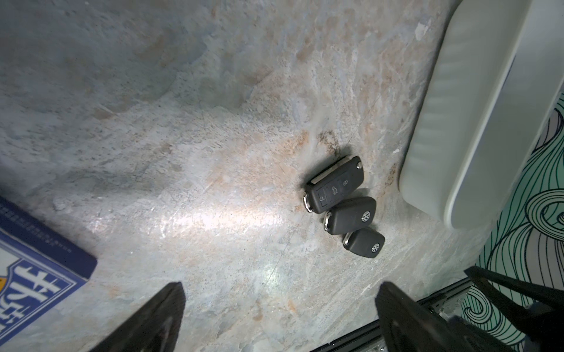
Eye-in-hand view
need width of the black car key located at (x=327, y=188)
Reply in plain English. The span of the black car key located at (x=327, y=188) from edge to edge is 3.3 cm.
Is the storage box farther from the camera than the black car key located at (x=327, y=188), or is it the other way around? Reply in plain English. From the camera's viewpoint, the farther of the storage box and the black car key located at (x=327, y=188) is the black car key.
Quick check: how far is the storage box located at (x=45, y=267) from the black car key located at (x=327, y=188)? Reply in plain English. distance from the storage box located at (x=45, y=267) to the black car key located at (x=327, y=188) is roughly 18.3 cm
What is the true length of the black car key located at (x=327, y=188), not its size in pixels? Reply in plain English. The longest visible dimension of the black car key located at (x=327, y=188) is 6.5 cm.
